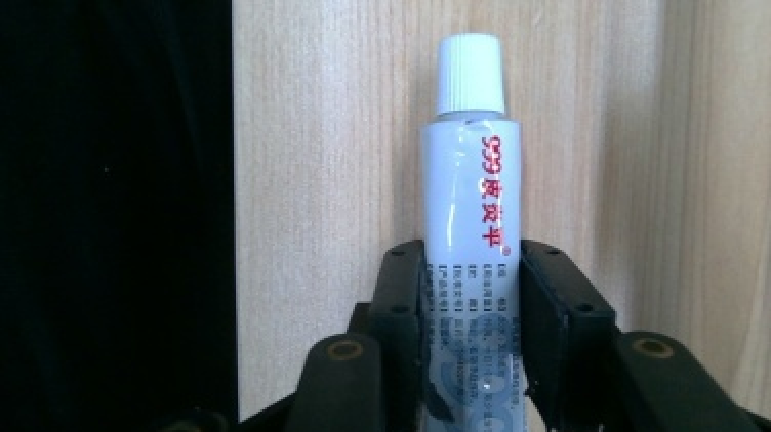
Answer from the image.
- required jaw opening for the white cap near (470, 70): 11 millimeters.
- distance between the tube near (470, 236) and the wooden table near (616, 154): 51 millimeters.
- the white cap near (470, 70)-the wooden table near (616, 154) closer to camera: The white cap.
